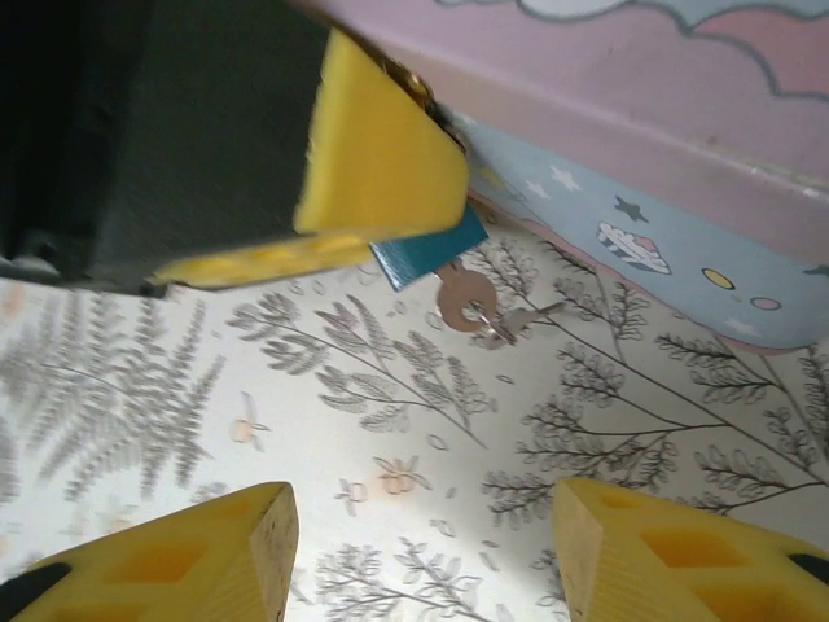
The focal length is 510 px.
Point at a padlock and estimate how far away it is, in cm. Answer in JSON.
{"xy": [430, 253], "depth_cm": 10.9}
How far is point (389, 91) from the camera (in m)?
0.090
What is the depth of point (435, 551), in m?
0.141
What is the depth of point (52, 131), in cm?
8.6
